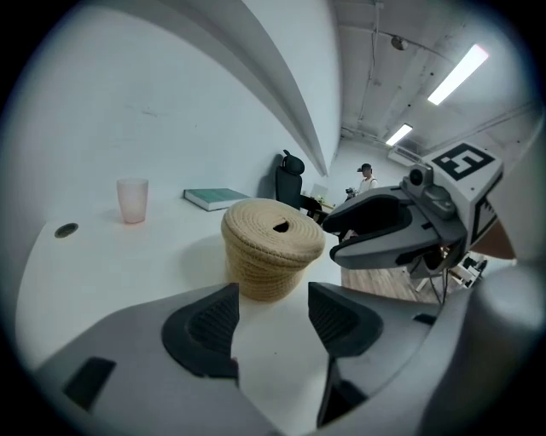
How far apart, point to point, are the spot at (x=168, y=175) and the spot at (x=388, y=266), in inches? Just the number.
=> 23.4
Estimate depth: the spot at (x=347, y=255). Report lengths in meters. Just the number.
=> 0.101
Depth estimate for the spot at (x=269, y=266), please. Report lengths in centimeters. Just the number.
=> 13.4
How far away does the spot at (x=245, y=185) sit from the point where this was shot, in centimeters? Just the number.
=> 80.8
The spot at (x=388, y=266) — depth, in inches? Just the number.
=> 3.3
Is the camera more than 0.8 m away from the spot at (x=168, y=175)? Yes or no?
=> No
